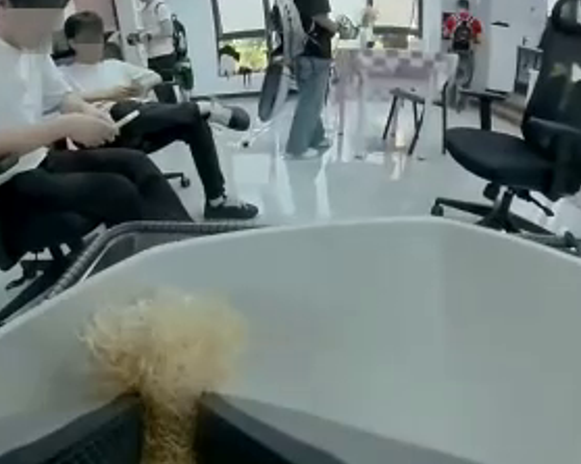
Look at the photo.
distance from camera to the surface at (73, 134), in cm?
=> approx. 66.2 cm
What's the z-distance of the surface at (415, 57) from the camera, in cm?
=> approx. 214.7 cm
depth from camera for the surface at (51, 92)
Measure in cm.
=> approx. 83.0 cm
How far away from the viewer does the surface at (103, 157) sit, in cm?
=> approx. 92.2 cm
Now find how far the surface at (51, 92) is from the surface at (415, 57). Measure in cm.
=> approx. 226.3 cm
I'd like the distance from the camera to the surface at (76, 155). Measure in cm.
=> approx. 88.6 cm
Tell me the distance from the camera to the surface at (409, 179). Measure in cm.
=> approx. 230.6 cm
